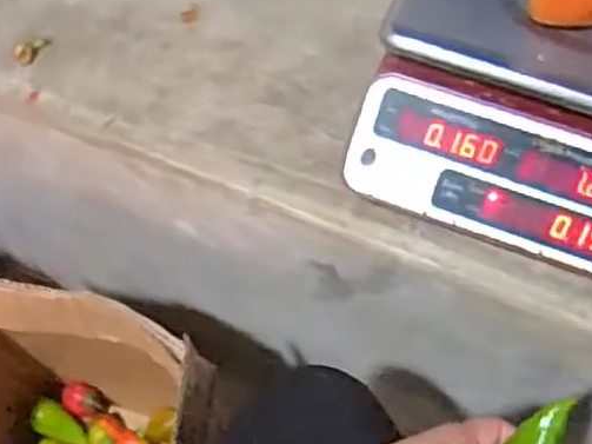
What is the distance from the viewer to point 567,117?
541 millimetres

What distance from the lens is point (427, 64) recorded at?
1.840 feet

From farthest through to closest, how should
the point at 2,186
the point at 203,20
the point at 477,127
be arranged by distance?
1. the point at 2,186
2. the point at 203,20
3. the point at 477,127

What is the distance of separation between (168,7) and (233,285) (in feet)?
0.875

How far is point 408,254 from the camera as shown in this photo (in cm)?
59.2

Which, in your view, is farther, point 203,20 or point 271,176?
point 203,20

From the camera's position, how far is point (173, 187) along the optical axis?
664 mm

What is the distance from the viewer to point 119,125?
65.1cm

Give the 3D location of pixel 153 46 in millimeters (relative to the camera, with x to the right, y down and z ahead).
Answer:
(-122, -151, 701)

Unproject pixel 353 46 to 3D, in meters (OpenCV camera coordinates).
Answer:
(0.048, -0.145, 0.670)

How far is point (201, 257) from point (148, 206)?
0.082m

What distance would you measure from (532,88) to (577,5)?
59 mm

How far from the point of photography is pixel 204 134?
2.149ft

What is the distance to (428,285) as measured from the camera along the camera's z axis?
2.025 ft

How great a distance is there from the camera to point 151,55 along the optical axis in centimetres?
69.7

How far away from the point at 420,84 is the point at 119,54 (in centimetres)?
27.9

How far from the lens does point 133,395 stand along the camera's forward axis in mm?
1091

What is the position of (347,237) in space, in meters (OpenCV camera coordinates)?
(0.039, 0.011, 0.608)

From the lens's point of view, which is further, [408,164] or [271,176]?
[271,176]

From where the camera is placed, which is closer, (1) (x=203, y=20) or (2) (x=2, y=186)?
(1) (x=203, y=20)

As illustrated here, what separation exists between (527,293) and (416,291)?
9.2 centimetres

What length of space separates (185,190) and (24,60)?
174 millimetres

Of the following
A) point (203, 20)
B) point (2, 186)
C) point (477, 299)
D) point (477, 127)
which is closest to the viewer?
point (477, 127)
